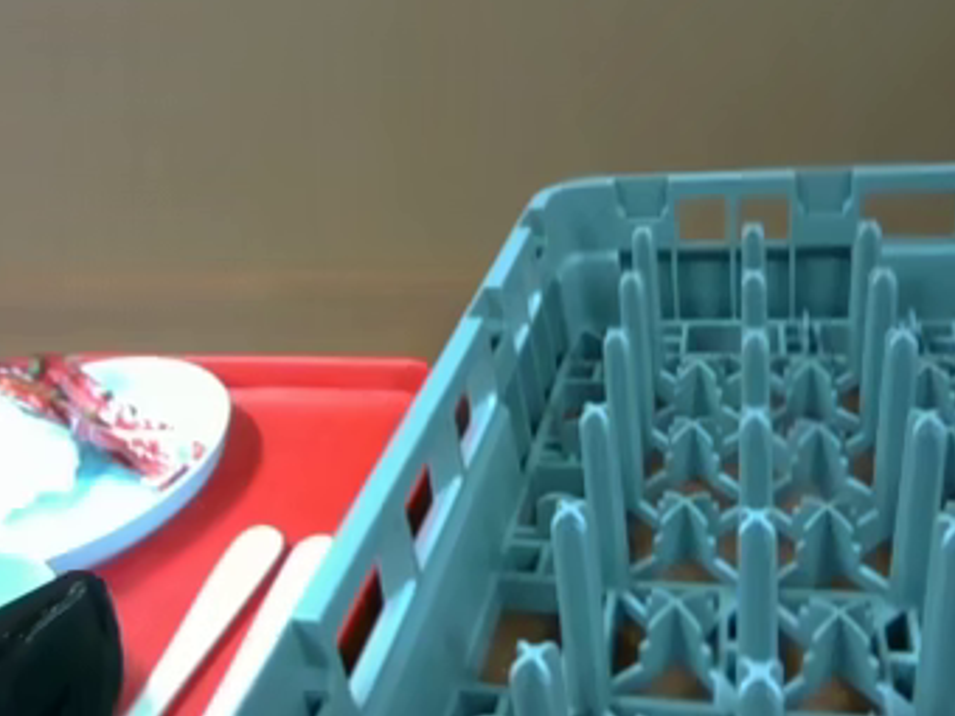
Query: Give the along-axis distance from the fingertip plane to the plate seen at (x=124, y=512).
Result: About 267 mm along the axis.
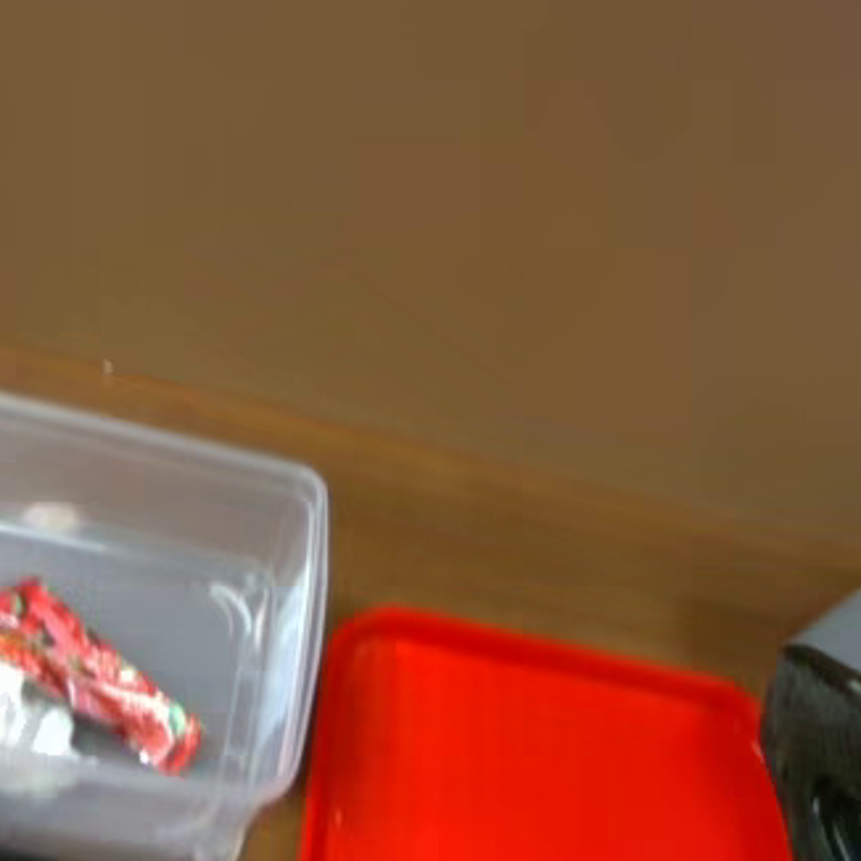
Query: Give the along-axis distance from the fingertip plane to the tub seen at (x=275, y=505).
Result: About 335 mm along the axis.
